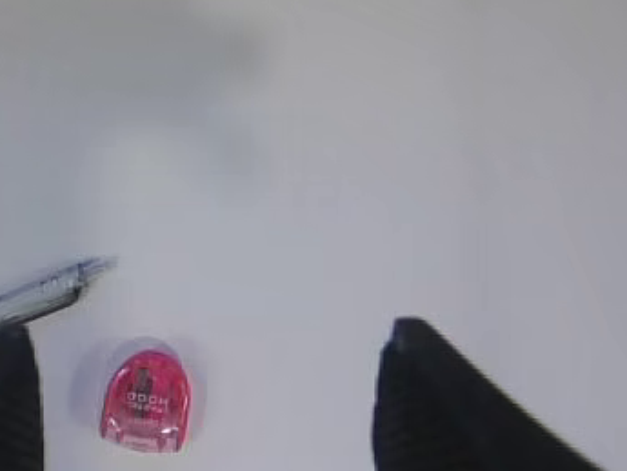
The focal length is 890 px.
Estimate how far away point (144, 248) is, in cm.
40.3
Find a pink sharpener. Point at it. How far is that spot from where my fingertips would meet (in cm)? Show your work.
Where the fingertips would meet: at (202, 347), depth ~ 12.1 cm
Pink sharpener: at (148, 397), depth ~ 37.8 cm
Ahead = object depth - fingertip depth = 37.8 - 12.1 = 25.7 cm
Right of the fingertips ~ -2.5 cm
Down from the fingertips ~ 7.5 cm
Total distance = sqrt(ahead**2 + right**2 + down**2) = sqrt(25.7**2 + (-2.5)**2 + 7.5**2) = 26.9 cm
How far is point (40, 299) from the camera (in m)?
0.391
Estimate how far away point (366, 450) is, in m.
0.393
